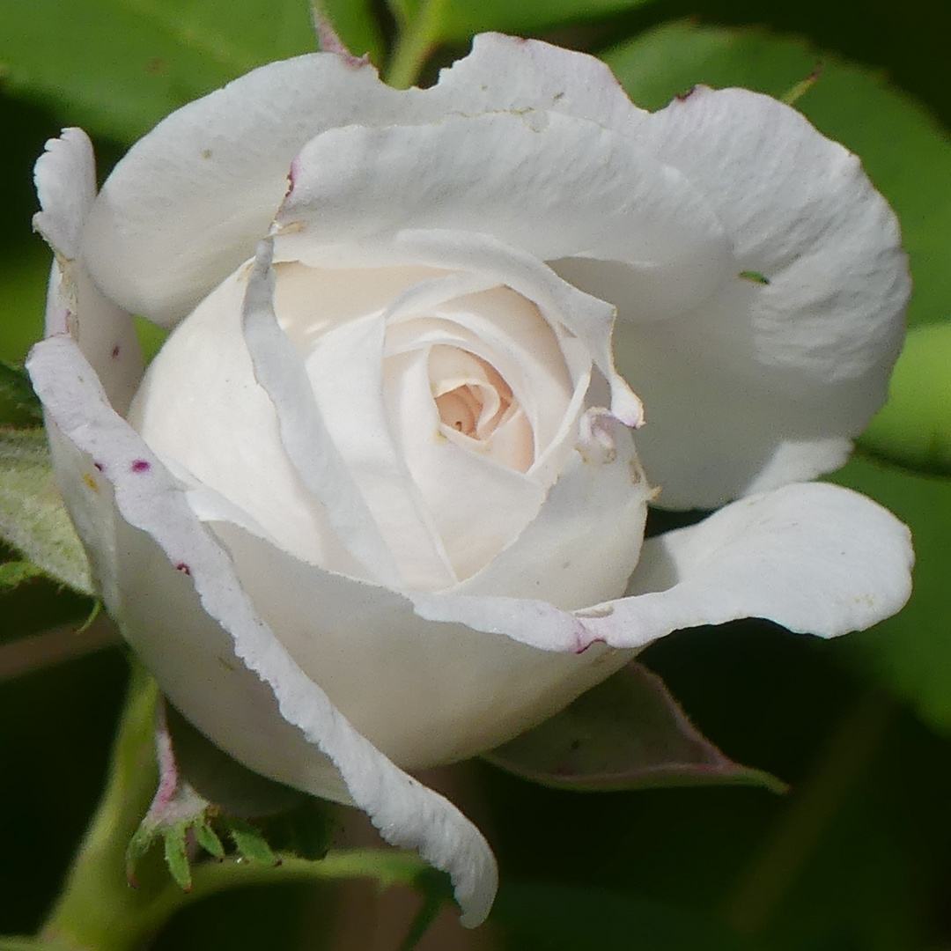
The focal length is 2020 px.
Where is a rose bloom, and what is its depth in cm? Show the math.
Position in the image: (462, 401)
Edge pixels: (62, 474), (902, 320)
Apparent size = sqrt((902 - 62)^2 + (474 - 320)^2) = 854 px
Real size ≈ 5.5 cm
Distance from the camera = focal length * real size / apparent size = 2020 * 5.5 / 854 = 13.0 cm
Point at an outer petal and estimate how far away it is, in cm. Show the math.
Position in the image: (265, 153)
Edge pixels: (83, 237), (593, 58)
Apparent size = sqrt((593 - 83)^2 + (237 - 58)^2) = 541 px
Real size ≈ 3.5 cm
Distance from the camera = focal length * real size / apparent size = 2020 * 3.5 / 541 = 13.1 cm
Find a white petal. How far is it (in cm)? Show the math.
Position in the image: (245, 637)
Edge pixels: (31, 357), (468, 923)
Apparent size = sqrt((468 - 31)^2 + (923 - 357)^2) = 715 px
Real size ≈ 4.2 cm
Distance from the camera = focal length * real size / apparent size = 2020 * 4.2 / 715 = 11.9 cm
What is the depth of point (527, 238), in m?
0.132
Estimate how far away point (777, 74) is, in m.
0.194
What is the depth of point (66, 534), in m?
0.137
